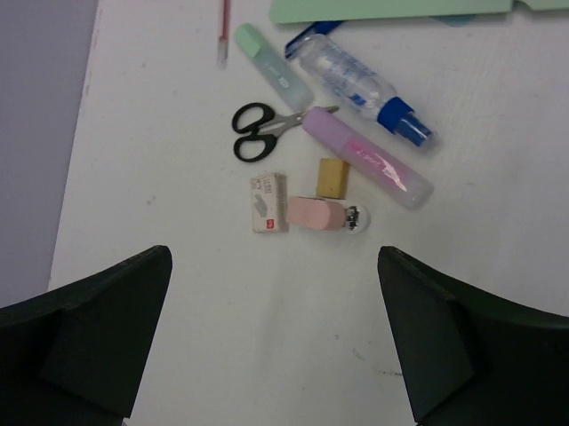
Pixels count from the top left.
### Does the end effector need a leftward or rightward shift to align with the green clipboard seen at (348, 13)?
right

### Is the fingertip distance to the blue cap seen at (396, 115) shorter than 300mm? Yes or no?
yes

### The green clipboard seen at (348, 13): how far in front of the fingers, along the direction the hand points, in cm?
23.2

